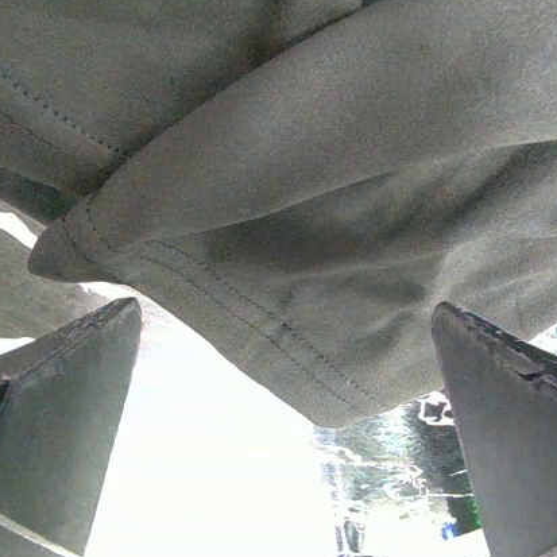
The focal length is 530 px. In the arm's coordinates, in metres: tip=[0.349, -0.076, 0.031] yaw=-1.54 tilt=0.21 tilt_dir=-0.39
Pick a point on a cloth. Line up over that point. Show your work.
Cloth: at (308, 130)
Spot straight below the gripper: (286, 311)
Error right in the image ≈ 0.003 m
Error up in the image ≈ 0.062 m
Image right, in the arm's axes = (cos(yaw), sin(yaw)) = (cos(-1.54), sin(-1.54)) = (0.031, -1.000)
Image up, in the arm's axes = (-sin(yaw), cos(yaw)) = (1.000, 0.031)
Move = error right × image right + error up × image up = 0.003 × (0.031, -1.000) + 0.062 × (1.000, 0.031) = (0.062, -0.001) m
New position = tip + move = (0.349, -0.076) + (0.062, -0.001) = (0.411, -0.077) m
Distance to move = √(0.062² + (-0.001)²) = 0.062 m
Lined up already (within 0.02 m)? 0.062 ≥ 0.02, so no
